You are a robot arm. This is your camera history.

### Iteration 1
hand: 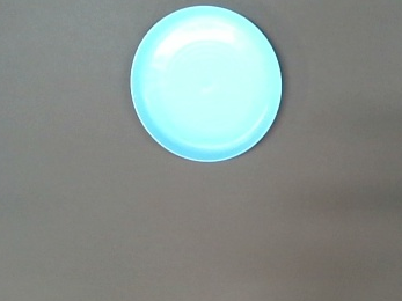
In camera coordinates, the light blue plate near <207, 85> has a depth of 556 millimetres.

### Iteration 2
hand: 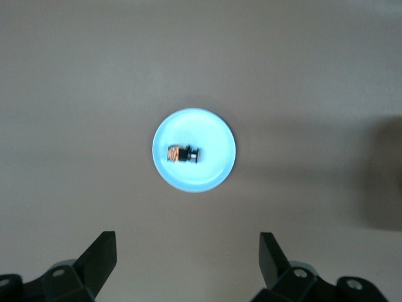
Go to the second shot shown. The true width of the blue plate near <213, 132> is 186 millimetres.
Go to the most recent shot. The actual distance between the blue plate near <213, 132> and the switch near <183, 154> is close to 82 millimetres.
